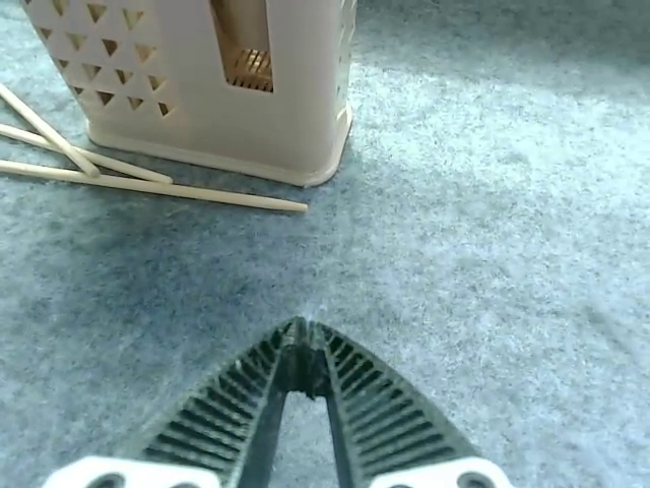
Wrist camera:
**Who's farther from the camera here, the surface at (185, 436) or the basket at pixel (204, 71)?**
That's the basket at pixel (204, 71).

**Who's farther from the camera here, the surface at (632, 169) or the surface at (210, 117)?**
That's the surface at (632, 169).

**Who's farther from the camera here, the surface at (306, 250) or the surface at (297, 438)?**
That's the surface at (306, 250).

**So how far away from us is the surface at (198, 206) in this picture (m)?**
Estimated at 0.234 meters.

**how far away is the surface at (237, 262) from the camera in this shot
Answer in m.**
About 0.216 meters.

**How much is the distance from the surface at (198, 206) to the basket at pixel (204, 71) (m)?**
Straight line: 0.067 meters.

